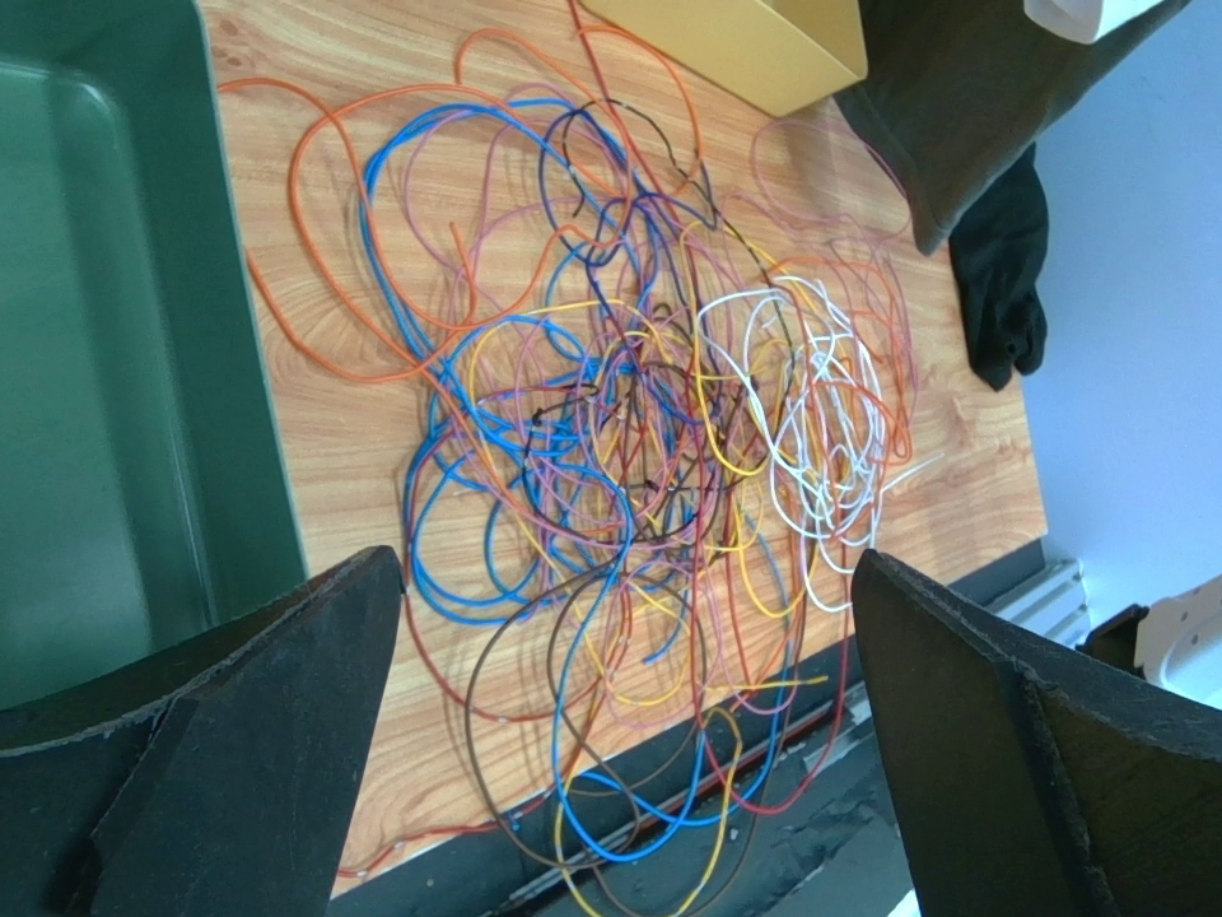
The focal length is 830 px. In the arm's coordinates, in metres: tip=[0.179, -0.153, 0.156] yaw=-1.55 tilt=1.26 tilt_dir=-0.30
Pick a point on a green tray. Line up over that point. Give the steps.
Green tray: at (32, 382)
Spot straight below the gripper: (282, 609)
Error right in the picture ≈ -0.073 m
Error up in the picture ≈ 0.054 m
Picture right, in the arm's axes = (cos(yaw), sin(yaw)) = (cos(-1.55), sin(-1.55)) = (0.021, -1.000)
Picture up, in the arm's axes = (-sin(yaw), cos(yaw)) = (1.000, 0.021)
Move = error right × picture right + error up × picture up = -0.073 × (0.021, -1.000) + 0.054 × (1.000, 0.021) = (0.052, 0.074) m
Goal = tip + move = (0.179, -0.153) + (0.052, 0.074) = (0.231, -0.079) m
Length of the move = √(0.052² + 0.074²) = 0.090 m
Lined up before the move (within 0.02 m)? 0.090 ≥ 0.02, so no
